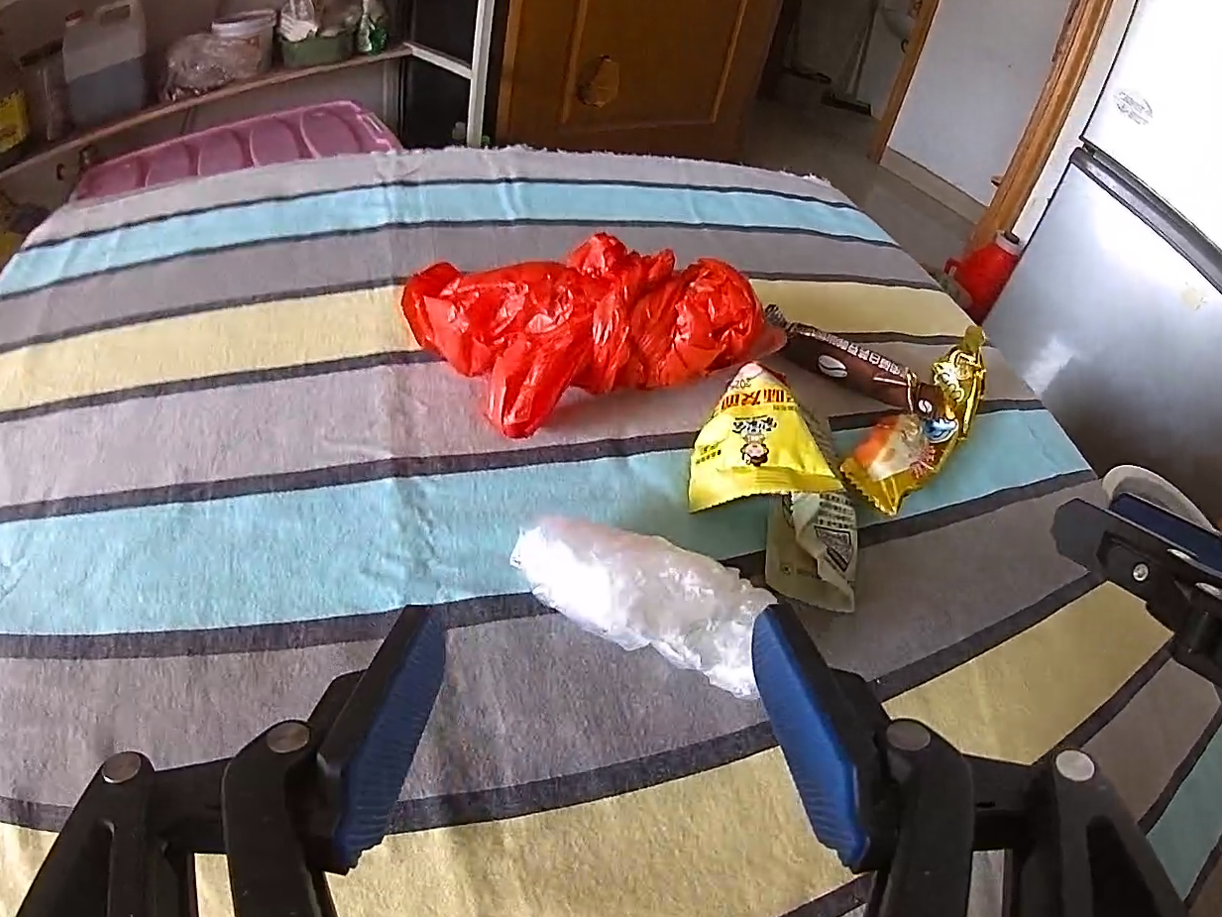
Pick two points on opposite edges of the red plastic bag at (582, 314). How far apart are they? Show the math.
Physical span: about 10.1 cm
Opposite edges: (447, 360), (729, 266)
Span in pixels = sqrt((729 - 447)^2 + (360 - 266)^2) = 297 px
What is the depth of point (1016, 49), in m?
1.52
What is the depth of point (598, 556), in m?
0.15
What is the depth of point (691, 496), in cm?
19.5
